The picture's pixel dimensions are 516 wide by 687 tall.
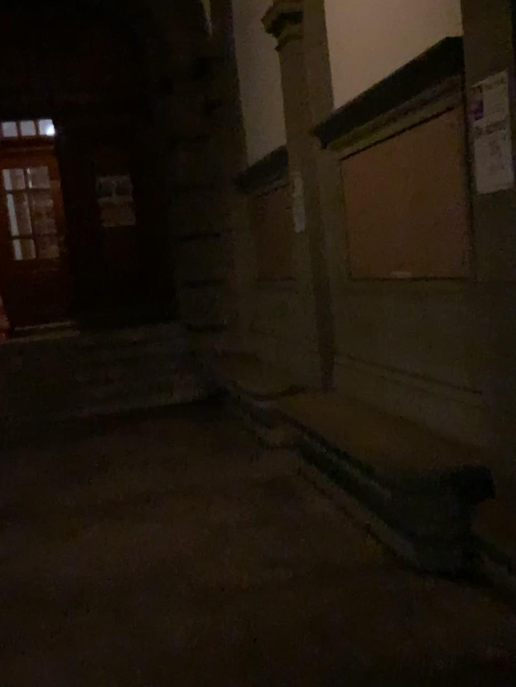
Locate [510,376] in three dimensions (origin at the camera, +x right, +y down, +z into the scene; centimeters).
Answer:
(103, 13, 364)

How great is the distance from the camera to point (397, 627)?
3352mm

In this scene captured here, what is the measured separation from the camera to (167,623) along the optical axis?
362 centimetres

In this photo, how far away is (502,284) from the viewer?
363 centimetres

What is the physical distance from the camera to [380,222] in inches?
193

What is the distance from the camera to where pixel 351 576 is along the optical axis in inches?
154

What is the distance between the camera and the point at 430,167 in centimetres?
439

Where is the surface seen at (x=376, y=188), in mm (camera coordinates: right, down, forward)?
(647, -846, 4885)

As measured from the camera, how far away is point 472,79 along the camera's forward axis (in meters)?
3.42

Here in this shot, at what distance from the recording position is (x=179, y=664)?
3231 millimetres

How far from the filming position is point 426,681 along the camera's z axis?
9.56 ft
